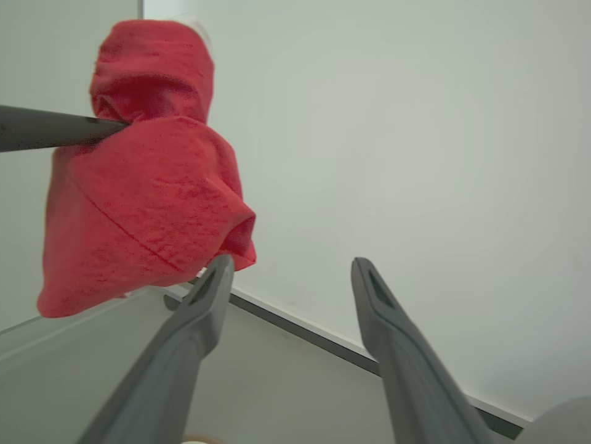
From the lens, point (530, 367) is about 49cm away.
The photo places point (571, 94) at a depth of 40cm.
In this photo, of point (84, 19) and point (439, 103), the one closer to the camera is point (439, 103).
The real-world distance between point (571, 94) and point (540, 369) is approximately 44cm.
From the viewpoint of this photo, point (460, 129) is 48cm away.
